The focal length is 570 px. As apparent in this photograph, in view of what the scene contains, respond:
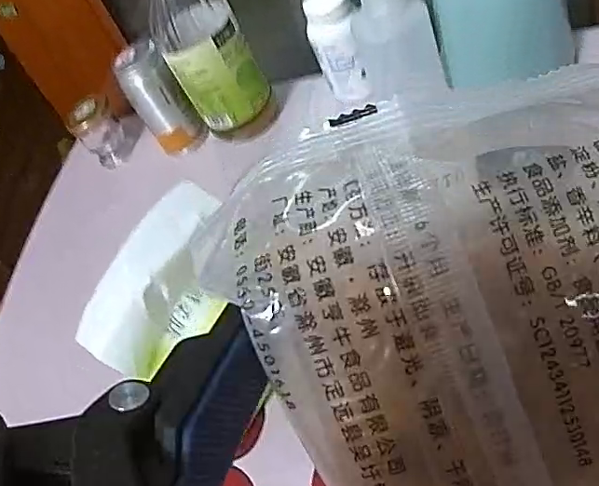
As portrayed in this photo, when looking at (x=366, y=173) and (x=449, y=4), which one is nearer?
(x=366, y=173)

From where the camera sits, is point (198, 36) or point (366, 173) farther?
point (198, 36)

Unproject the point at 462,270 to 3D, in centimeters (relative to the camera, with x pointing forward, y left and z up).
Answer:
(9.0, -2.6, -0.5)

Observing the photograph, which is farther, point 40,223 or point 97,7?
point 40,223

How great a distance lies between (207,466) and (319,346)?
0.091 ft

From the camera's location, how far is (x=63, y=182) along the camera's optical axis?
2.084ft

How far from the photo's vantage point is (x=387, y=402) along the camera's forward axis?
9.4cm

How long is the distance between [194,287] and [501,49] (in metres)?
0.28

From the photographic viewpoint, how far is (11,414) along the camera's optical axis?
1.548 feet

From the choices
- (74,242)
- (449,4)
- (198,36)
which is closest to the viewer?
(449,4)

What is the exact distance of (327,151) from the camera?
10.5 centimetres

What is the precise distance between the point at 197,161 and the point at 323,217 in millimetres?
477

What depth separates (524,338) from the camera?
90mm

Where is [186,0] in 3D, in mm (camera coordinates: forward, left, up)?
(445, 102, 195)

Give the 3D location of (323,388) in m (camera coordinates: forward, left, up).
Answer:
(0.095, -0.003, -0.025)

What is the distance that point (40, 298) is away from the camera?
1.771ft

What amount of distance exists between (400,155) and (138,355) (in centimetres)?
28.4

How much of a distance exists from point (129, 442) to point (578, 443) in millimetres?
76

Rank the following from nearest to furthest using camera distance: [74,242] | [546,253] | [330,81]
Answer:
[546,253], [330,81], [74,242]

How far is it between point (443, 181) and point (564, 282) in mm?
27

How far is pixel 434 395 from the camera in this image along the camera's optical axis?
93 mm

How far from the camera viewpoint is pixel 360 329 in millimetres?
94

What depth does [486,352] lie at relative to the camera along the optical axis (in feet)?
0.30
